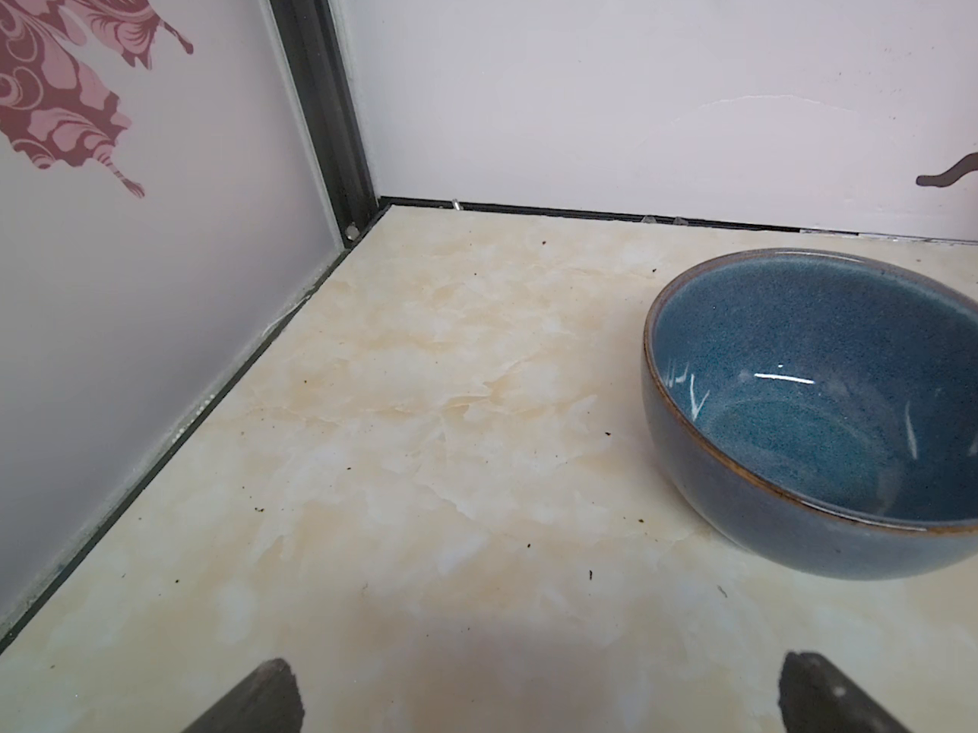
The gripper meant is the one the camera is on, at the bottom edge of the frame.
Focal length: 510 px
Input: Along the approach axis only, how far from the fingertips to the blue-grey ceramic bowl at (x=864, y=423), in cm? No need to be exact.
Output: About 13 centimetres, forward only.
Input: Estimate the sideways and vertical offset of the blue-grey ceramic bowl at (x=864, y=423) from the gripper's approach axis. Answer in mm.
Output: Move the gripper 145 millimetres right and 20 millimetres down.
